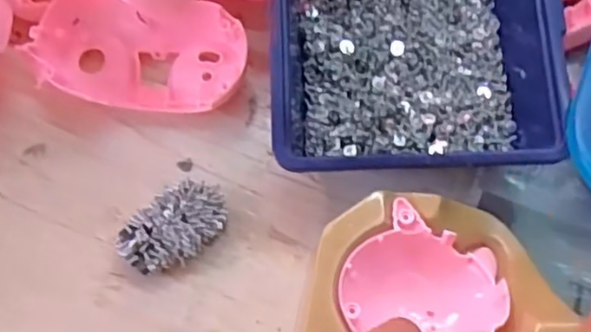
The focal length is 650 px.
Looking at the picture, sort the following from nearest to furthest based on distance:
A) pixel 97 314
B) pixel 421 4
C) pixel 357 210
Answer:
pixel 357 210 < pixel 97 314 < pixel 421 4

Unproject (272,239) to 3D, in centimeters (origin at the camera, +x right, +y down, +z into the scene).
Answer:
(-1.2, 3.9, 34.6)

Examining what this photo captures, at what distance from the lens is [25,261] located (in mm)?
342

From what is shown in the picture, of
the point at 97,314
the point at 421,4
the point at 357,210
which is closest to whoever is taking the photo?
the point at 357,210

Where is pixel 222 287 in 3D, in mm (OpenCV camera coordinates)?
(-38, 63, 334)

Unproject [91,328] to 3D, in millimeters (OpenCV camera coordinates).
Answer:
(-102, 81, 325)

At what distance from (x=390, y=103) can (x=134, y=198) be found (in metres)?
0.15

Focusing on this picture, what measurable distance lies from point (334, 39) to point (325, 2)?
0.02 metres

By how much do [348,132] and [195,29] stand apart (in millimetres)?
107

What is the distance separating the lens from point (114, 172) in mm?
361

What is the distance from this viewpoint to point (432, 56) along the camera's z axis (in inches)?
14.39

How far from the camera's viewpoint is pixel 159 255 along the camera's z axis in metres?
0.33

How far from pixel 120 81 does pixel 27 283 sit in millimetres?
122

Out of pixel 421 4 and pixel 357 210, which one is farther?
pixel 421 4

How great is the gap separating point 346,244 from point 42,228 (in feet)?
0.56

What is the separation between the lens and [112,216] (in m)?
0.35

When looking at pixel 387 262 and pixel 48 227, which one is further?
pixel 48 227

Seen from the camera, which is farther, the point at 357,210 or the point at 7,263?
the point at 7,263

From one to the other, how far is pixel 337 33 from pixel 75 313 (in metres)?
0.20

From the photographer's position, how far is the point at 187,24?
14.68 inches

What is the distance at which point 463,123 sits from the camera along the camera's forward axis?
346mm

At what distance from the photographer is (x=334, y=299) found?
11.06 inches

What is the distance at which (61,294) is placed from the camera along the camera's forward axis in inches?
13.11
